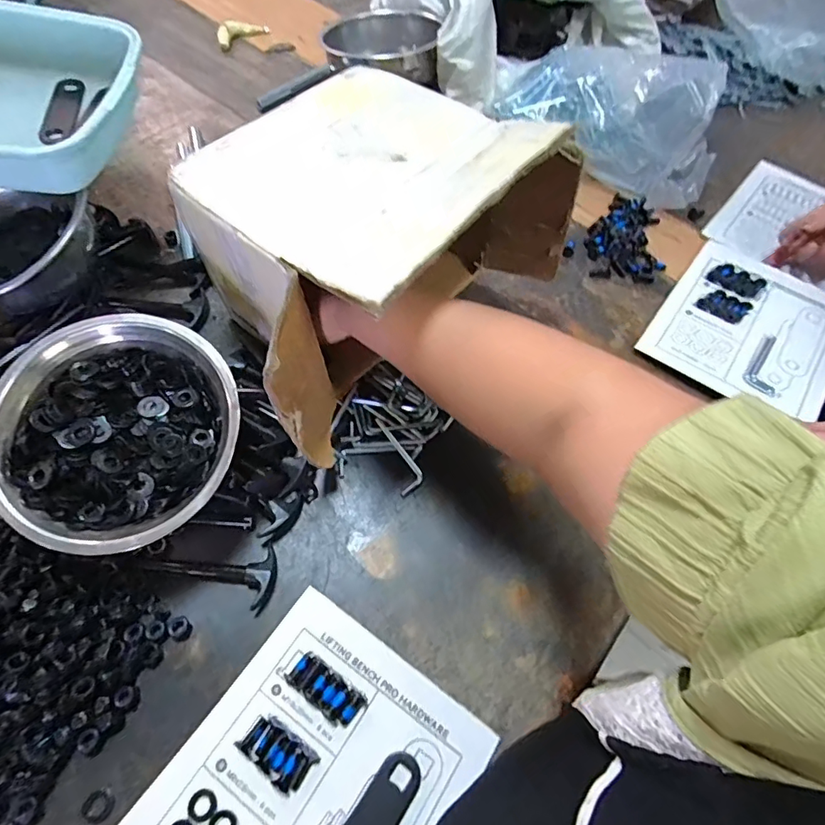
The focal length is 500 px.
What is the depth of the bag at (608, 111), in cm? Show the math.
Opposite edges: (488, 108), (715, 108)
Real size: about 30.8 cm
Size in pixels = 715 - 488 = 227 px
Depth = focal length * real size / size in pixels = 500 * 30.8 / 227 = 67.8 cm
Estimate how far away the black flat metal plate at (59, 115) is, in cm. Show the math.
Opposite edges: (73, 79), (52, 144)
Real size: about 7.5 cm
Size in pixels = sqrt((73 - 52)^2 + (144 - 79)^2) = 68 px
Depth = focal length * real size / size in pixels = 500 * 7.5 / 68 = 55.1 cm
